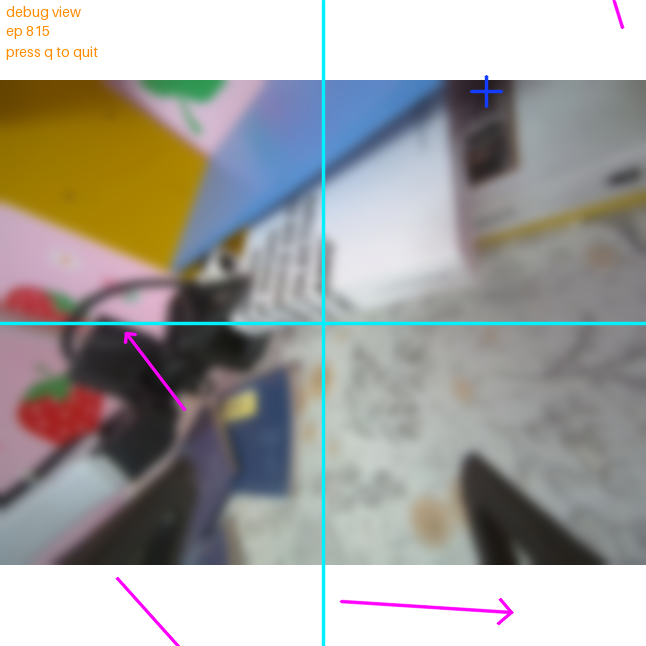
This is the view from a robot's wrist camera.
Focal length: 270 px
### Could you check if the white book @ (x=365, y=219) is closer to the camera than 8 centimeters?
no

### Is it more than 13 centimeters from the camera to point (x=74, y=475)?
yes

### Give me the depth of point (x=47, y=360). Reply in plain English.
It's 76.0 centimeters away.

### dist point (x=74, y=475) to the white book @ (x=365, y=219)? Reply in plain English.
Looks like 35.9 centimeters.

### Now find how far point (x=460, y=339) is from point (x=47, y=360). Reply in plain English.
About 102.1 centimeters.

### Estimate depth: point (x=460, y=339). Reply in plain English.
21.9 centimeters, roughly.

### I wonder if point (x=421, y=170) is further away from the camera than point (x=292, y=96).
no

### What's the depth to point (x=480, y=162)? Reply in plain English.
Approximately 19.1 centimeters.

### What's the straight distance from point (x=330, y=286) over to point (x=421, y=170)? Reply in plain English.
roughly 8.5 centimeters

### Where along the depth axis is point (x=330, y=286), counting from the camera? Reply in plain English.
18.2 centimeters or so.

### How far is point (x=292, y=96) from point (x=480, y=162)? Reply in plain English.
That's roughly 17.3 centimeters.

